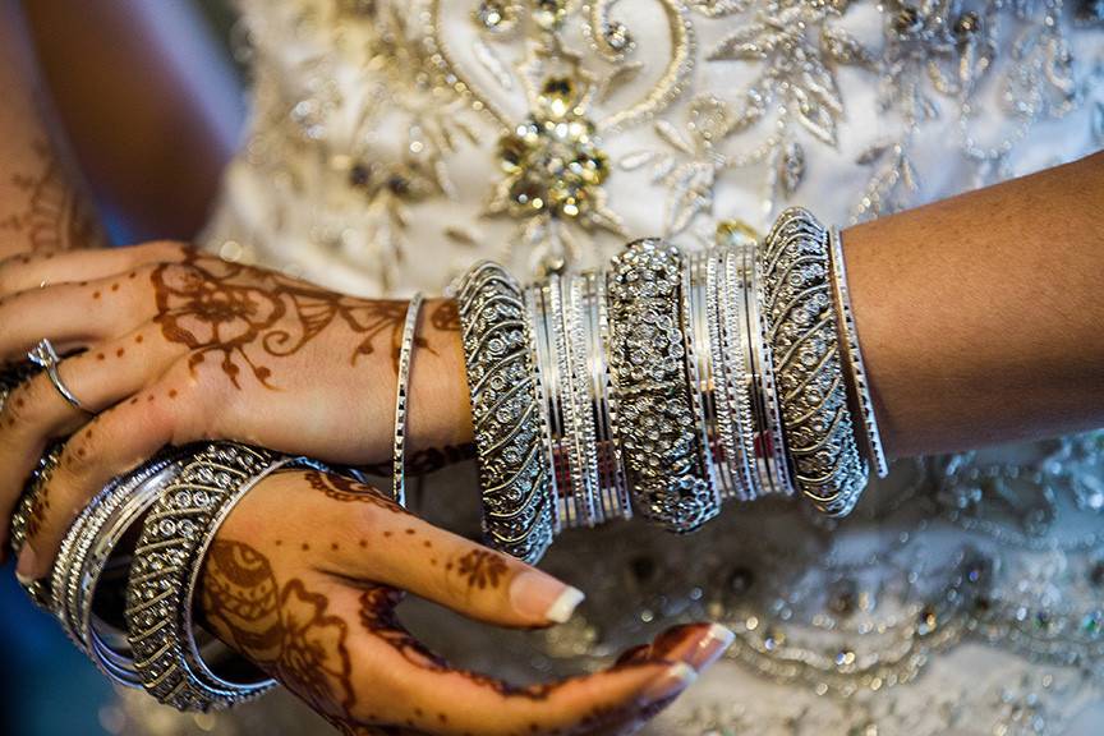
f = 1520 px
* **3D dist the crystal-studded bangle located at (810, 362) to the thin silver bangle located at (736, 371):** 0.018 meters
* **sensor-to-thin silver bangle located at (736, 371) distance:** 0.360 meters
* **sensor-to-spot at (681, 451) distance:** 0.363 meters
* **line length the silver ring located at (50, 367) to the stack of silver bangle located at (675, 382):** 0.154 meters
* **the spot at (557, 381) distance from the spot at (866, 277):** 0.078 meters
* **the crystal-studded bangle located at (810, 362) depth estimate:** 0.354 meters
